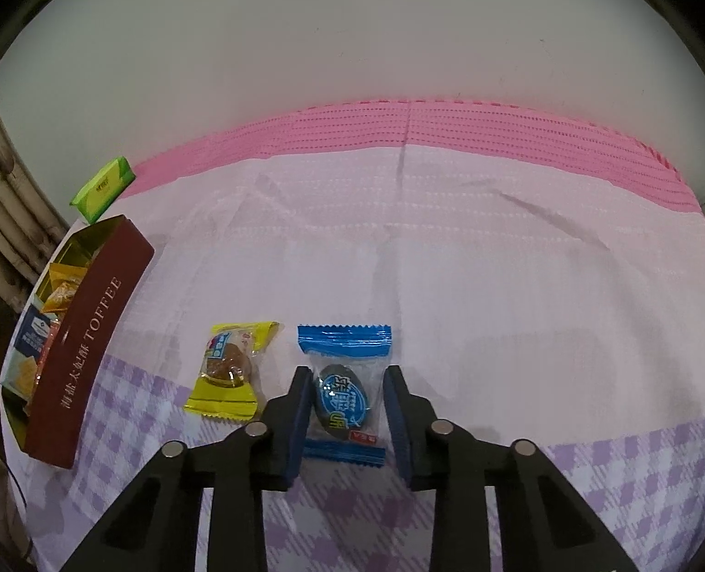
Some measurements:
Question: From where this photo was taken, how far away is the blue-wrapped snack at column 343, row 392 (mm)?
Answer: 108 millimetres

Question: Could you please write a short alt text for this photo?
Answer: Wrapped snacks and a brown box lie on a pink, white and purple-checked cloth, with a black gripper in front.

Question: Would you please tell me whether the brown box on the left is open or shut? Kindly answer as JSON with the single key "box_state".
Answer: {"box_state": "open"}

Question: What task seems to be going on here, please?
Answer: The gripper seems to be about to pick up the blue and clear wrapped snack between its jaws.

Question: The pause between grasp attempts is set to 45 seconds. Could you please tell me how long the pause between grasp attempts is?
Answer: 45 seconds

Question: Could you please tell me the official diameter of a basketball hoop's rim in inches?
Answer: 18 inches

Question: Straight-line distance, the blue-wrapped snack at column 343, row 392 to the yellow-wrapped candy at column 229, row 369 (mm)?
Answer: 57 millimetres

